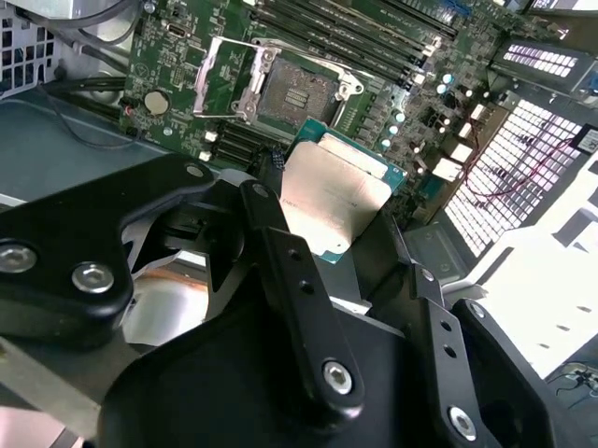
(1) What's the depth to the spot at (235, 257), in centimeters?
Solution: 10.9 centimeters, roughly.
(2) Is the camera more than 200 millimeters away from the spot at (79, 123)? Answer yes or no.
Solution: Yes
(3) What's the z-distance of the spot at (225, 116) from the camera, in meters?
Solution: Looks like 0.333 meters.
